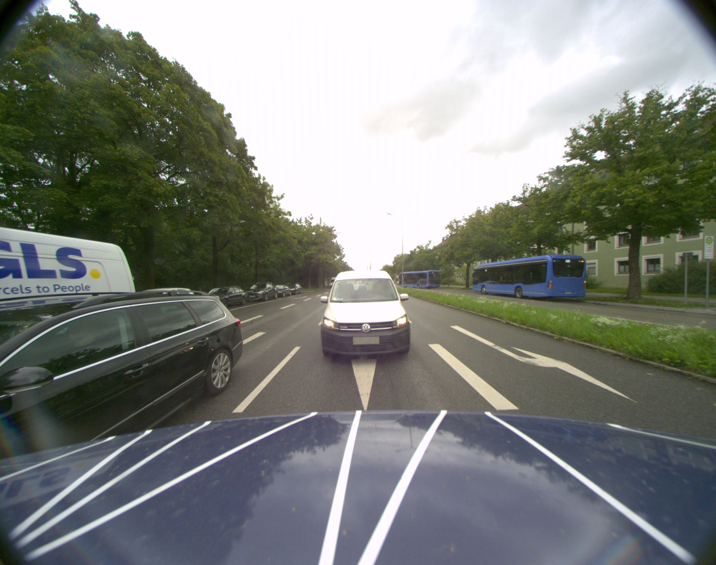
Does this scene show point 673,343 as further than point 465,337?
No

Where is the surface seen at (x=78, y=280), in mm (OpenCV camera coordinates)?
(-5508, -100, 4923)

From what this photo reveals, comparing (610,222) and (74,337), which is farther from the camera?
(610,222)

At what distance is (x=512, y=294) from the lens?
21.6 meters

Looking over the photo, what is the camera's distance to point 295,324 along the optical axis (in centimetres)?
980

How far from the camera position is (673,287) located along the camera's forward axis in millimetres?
18494

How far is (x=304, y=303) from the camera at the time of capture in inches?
743

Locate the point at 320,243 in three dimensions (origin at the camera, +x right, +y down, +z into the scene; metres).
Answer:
(-6.84, -7.27, 44.00)

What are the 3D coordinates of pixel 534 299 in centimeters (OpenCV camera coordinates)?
(1407, 115, 2015)

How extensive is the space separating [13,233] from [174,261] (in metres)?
12.4

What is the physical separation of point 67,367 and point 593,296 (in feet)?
91.3

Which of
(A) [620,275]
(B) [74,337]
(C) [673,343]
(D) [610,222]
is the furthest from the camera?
(A) [620,275]

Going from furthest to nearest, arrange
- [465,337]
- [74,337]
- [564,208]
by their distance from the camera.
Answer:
[564,208] → [465,337] → [74,337]

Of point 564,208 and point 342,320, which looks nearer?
point 342,320

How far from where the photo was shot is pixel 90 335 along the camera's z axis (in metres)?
2.14

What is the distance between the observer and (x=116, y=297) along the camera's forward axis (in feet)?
18.4

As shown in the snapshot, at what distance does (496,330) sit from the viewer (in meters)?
7.68

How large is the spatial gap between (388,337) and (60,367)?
3934mm

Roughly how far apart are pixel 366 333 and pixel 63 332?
3.53m

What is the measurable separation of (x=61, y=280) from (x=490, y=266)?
2801cm

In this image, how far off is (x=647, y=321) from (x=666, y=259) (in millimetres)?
22313

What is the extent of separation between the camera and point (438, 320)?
969cm

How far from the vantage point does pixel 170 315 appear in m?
3.09
